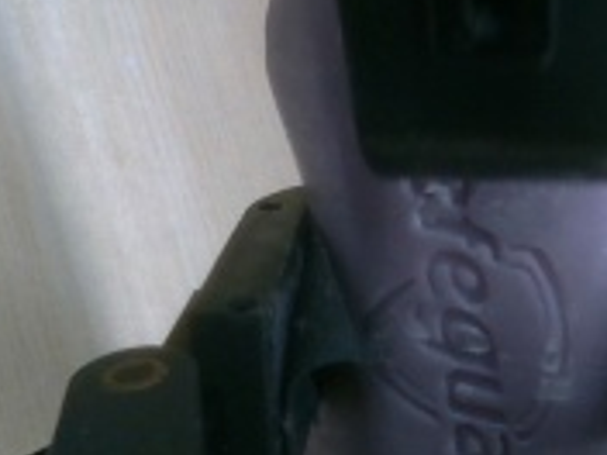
Query: Find the distance between the purple soap @ (488, 363) and the camera.
Result: It's roughly 7.2cm from the lens.
Query: Find the distance between point (384, 442) and the camera.
Result: It's roughly 7.8cm from the lens.
Query: Find the distance between point (353, 222) and the camera.
Result: It's roughly 7.2cm from the lens.
Query: Find the distance between point (312, 74) and the camera.
Result: It's roughly 7.0cm from the lens.
Query: Find the distance between point (270, 180) and the camera.
Result: It's roughly 20.6cm from the lens.
Query: Find the distance between point (415, 380) and the camera.
Result: It's roughly 7.4cm from the lens.
Query: How far off is point (191, 167) from whoever took this picture?
Result: I'd estimate 19.5cm.
Query: Quick one: depth of point (529, 336)?
Result: Roughly 7.0cm.
